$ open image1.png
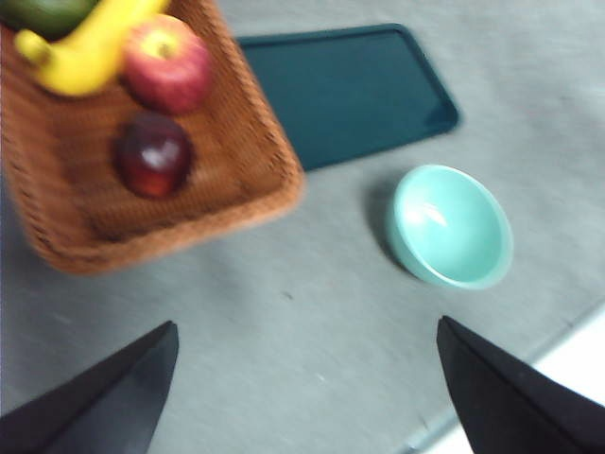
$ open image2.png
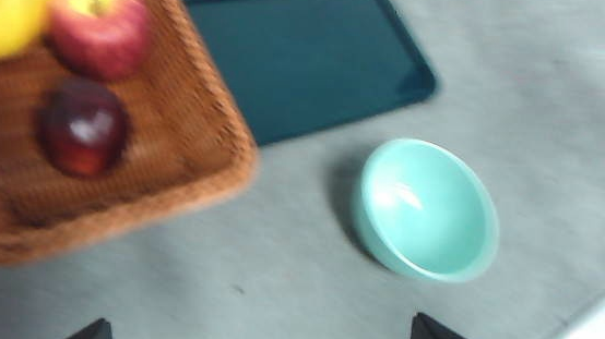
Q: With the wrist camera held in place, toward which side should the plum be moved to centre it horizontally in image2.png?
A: right
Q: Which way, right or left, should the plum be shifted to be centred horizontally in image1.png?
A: right
